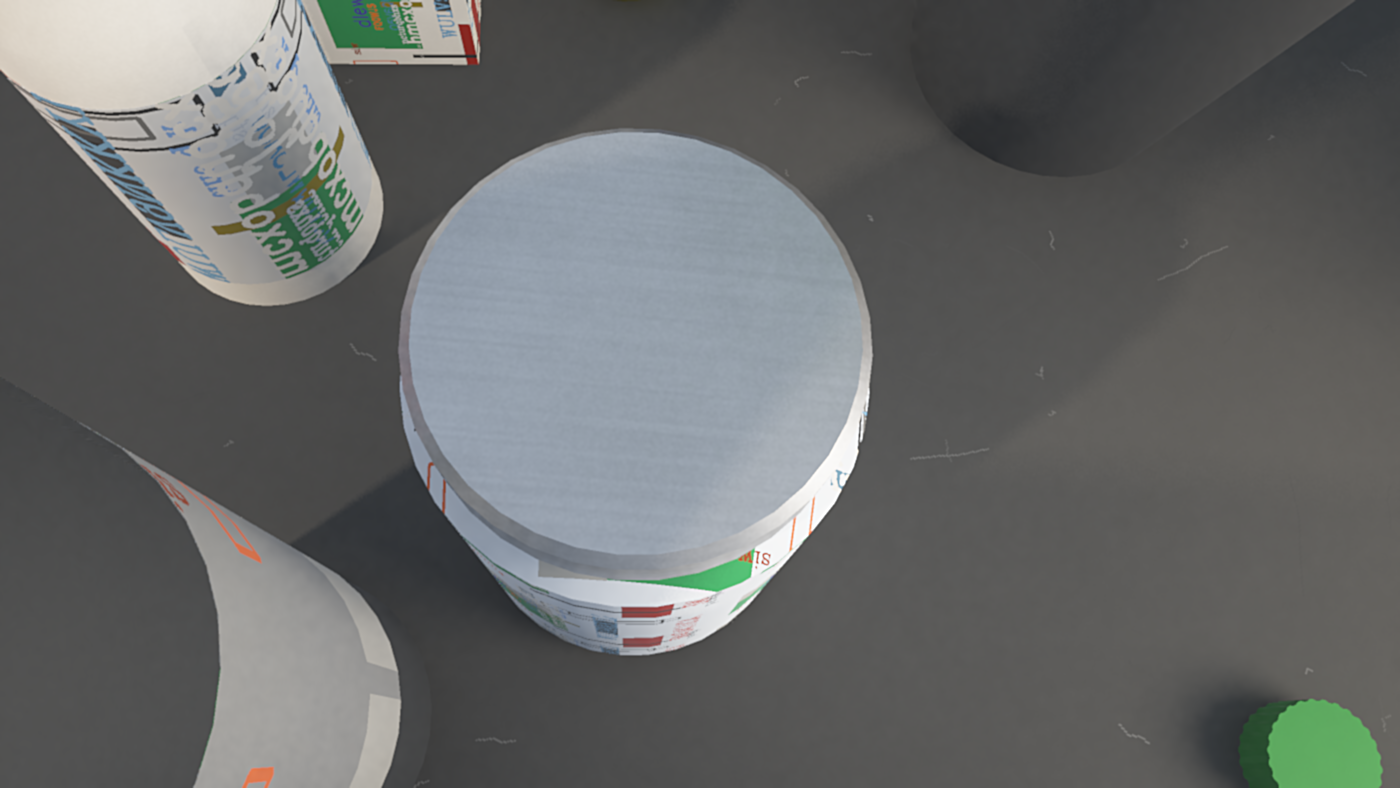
The camera's distance to the jar at (x=634, y=381) comes out to 6.7 inches.
The width across the jar at (x=634, y=381) works out to 3.2 inches.
